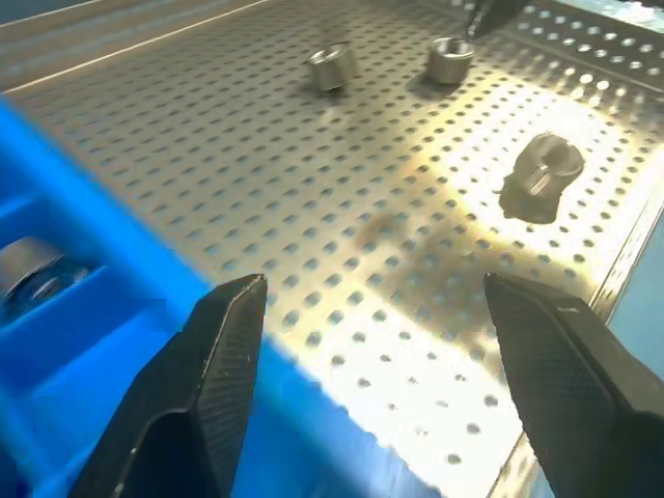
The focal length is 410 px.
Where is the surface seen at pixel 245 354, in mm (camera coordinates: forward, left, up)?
(85, 18, -21)

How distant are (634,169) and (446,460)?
0.786 feet

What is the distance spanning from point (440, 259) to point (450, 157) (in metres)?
0.090

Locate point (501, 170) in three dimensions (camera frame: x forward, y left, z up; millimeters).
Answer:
(267, -111, 53)

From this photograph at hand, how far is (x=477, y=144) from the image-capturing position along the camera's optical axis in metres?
0.284

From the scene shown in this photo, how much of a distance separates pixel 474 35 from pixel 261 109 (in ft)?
0.568

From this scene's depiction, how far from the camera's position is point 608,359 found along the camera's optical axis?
0.212 ft

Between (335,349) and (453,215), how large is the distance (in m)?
0.111

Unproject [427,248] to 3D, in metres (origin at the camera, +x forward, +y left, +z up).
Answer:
(0.224, -0.052, 0.002)

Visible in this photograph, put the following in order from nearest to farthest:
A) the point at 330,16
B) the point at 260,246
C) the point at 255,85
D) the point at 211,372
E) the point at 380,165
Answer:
the point at 211,372 → the point at 260,246 → the point at 380,165 → the point at 255,85 → the point at 330,16

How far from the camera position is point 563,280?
214 millimetres

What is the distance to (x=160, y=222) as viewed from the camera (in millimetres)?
229

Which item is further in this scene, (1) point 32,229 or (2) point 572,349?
(1) point 32,229

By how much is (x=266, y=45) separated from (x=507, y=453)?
0.361 metres

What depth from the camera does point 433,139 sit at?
0.939 feet

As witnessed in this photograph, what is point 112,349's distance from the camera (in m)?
0.170

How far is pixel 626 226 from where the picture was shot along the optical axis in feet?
0.785

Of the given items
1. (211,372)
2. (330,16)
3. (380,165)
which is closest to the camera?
(211,372)

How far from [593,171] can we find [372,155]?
14.7 centimetres

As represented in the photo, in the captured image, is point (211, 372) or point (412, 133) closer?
point (211, 372)

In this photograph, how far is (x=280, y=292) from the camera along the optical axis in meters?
0.203

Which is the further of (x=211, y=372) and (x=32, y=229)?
(x=32, y=229)

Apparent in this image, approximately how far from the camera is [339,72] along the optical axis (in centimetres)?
30.9
